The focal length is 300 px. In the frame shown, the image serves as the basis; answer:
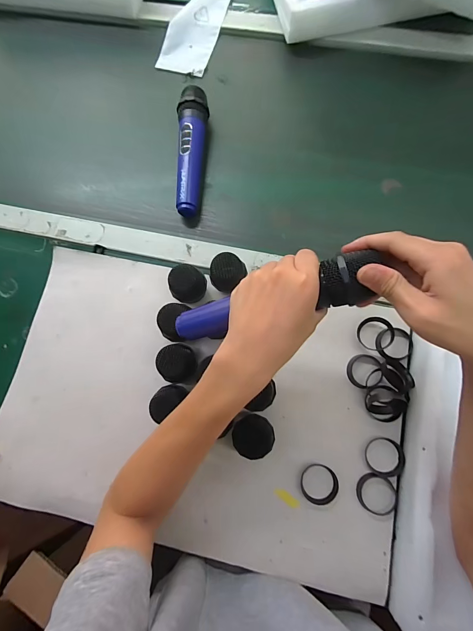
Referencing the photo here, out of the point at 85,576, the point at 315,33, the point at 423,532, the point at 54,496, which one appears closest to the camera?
the point at 85,576

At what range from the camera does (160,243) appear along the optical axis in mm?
456

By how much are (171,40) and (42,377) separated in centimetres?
60.4

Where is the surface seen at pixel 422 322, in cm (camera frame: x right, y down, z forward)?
(13.7, 0.5, 22.4)

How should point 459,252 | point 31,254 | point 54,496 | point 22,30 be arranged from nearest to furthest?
1. point 459,252
2. point 54,496
3. point 31,254
4. point 22,30

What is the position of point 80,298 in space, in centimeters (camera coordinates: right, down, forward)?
(-22.6, -2.5, 44.1)

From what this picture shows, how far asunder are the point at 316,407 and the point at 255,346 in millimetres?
196

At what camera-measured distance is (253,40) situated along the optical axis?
20.95 inches

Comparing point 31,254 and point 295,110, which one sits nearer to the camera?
point 31,254

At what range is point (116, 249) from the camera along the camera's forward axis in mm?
454

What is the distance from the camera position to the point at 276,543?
363mm

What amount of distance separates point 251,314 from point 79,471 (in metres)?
0.323

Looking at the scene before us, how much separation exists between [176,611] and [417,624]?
0.240 meters

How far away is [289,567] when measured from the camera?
1.158 ft

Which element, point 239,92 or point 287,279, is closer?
point 287,279

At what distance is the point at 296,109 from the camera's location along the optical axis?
21.49 inches

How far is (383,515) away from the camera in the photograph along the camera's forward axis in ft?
1.170

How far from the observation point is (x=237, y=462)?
15.19 inches

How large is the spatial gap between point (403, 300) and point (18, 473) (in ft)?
1.602

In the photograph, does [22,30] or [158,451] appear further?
[22,30]

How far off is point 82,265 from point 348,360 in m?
0.397

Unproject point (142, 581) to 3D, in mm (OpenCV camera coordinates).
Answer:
(-81, 229, 260)

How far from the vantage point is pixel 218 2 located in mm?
545
